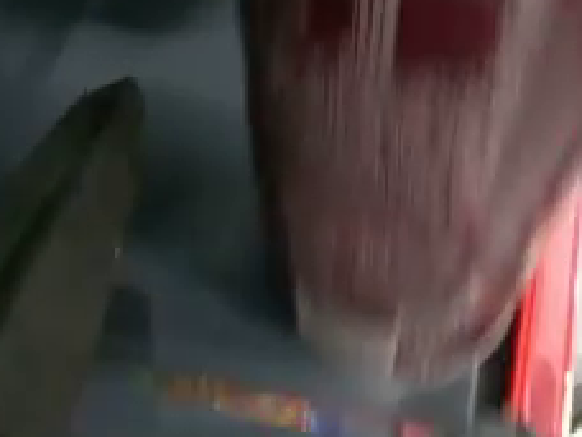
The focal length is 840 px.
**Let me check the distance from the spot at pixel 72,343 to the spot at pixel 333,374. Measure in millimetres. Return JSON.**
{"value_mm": 120}

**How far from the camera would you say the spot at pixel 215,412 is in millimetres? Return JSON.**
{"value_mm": 215}

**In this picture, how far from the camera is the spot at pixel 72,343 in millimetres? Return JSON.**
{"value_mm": 104}

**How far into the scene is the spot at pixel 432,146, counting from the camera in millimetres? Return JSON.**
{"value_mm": 122}

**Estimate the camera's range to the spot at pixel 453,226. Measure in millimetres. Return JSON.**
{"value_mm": 141}

